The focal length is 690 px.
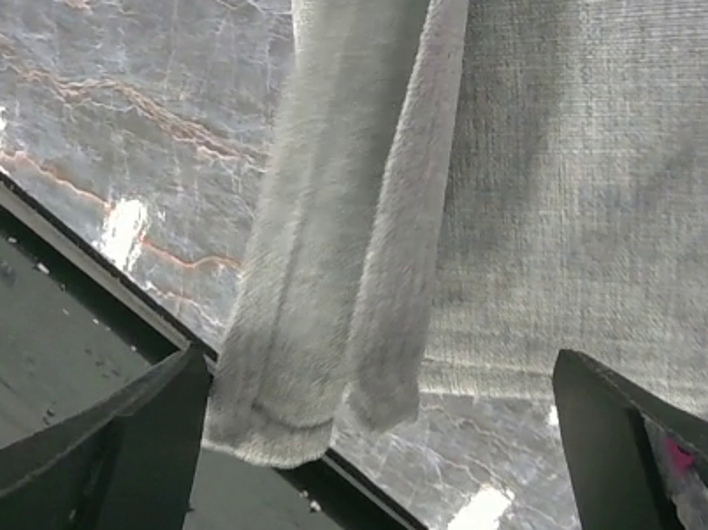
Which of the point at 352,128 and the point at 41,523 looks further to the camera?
the point at 352,128

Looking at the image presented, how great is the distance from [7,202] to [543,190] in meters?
0.20

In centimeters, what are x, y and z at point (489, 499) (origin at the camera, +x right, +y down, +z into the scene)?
(4.0, 7.0, 20.2)

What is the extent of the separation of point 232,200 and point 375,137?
71mm

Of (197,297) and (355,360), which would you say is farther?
(197,297)

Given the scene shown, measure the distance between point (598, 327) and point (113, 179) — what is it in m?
0.16

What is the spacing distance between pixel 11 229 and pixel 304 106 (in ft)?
0.53

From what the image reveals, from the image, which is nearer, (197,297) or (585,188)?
(585,188)

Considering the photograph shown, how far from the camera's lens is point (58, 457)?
91 mm

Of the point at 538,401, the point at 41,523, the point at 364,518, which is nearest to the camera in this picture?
the point at 41,523

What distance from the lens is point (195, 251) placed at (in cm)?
22.7

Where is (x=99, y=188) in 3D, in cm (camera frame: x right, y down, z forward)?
(-8.6, -2.6, 23.8)

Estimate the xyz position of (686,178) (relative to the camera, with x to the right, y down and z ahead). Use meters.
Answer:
(0.076, -0.020, 0.152)

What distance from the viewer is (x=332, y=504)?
0.23 metres

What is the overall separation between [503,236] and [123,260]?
136 mm

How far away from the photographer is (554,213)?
0.553 ft

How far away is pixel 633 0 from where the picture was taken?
0.15m

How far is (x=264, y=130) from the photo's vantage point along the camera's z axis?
0.20m

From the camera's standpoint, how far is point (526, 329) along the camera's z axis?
18.1 cm

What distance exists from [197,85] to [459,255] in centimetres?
9.3

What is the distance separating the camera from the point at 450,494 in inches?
8.20

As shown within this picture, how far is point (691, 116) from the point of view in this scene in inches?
5.84

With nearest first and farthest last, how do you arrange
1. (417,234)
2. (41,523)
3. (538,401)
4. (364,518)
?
(41,523) < (417,234) < (538,401) < (364,518)
